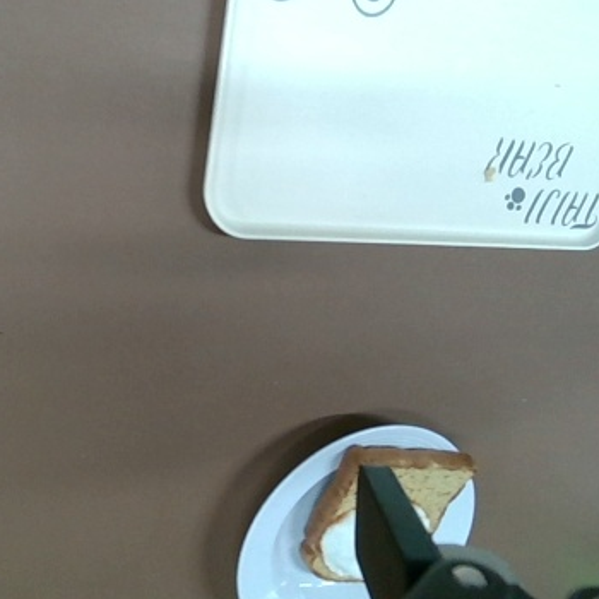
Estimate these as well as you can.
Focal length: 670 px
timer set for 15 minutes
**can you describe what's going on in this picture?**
it's a view down onto a plain brown surface with a pale, bear-themed tray near the top and a small round plate near the bottom. the plate has a slice of bread with a white patch on it, and a dark gripper finger partly covers it.

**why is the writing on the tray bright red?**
the writing isn't red, it's dark grey.

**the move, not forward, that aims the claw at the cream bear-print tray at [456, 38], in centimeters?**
About 18.8 centimeters to the right and 18.5 centimeters up.

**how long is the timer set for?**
15 minutes

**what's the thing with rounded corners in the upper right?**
a pale tray with printed lettering

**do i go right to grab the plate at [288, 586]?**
yes

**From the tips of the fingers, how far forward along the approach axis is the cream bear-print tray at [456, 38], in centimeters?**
Estimated 32.2 centimeters.

